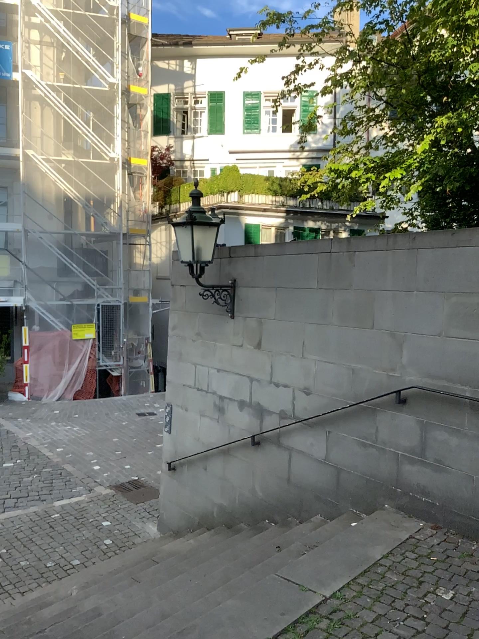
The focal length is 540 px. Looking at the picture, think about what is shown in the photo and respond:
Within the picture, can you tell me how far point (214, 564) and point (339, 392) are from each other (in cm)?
164

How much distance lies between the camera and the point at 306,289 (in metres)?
4.69

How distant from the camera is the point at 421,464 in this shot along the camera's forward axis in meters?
3.73

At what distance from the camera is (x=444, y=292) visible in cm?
364

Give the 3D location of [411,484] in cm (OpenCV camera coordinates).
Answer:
(123, 122, 379)

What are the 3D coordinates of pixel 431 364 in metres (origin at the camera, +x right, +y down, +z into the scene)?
(1.34, 0.36, 3.71)

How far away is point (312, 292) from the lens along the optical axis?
4.64 meters

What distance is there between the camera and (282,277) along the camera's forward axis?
490 centimetres

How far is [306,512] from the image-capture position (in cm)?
448

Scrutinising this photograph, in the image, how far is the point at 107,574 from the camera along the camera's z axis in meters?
4.33

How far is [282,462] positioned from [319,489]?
451 millimetres

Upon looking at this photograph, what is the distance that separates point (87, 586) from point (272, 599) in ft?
7.09

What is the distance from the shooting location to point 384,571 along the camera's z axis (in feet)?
10.2

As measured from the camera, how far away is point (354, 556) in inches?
130

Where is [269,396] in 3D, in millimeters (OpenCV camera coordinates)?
(289, 787, 4996)

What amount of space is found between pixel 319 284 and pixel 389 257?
735 millimetres
